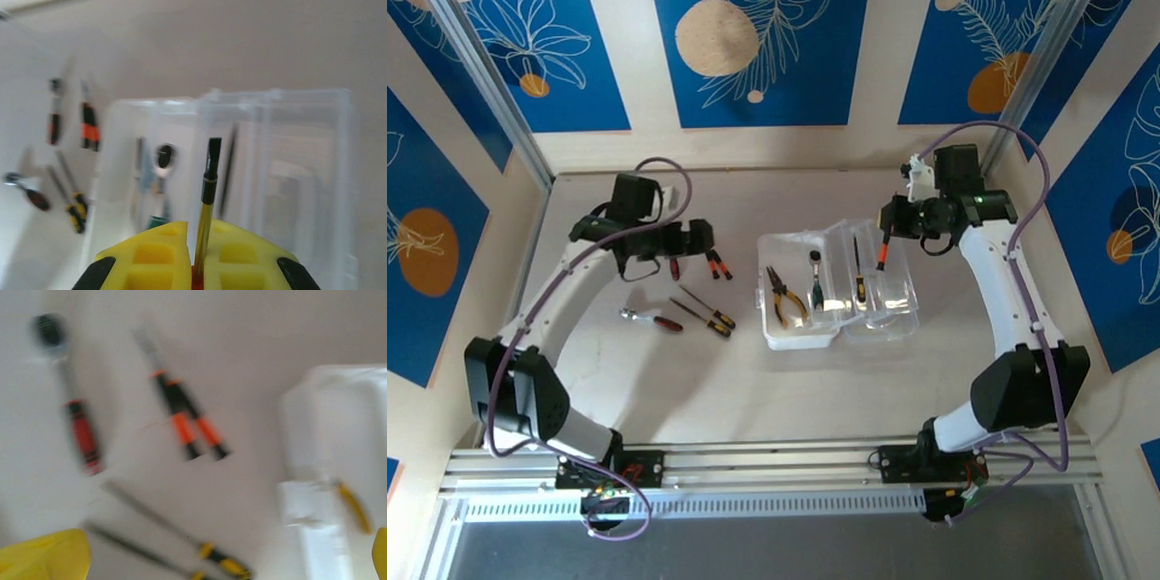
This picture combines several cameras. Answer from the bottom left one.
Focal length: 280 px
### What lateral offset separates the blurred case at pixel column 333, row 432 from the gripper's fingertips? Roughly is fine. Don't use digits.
right: thirteen centimetres

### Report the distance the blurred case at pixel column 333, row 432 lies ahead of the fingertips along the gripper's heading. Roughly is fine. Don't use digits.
twenty-five centimetres

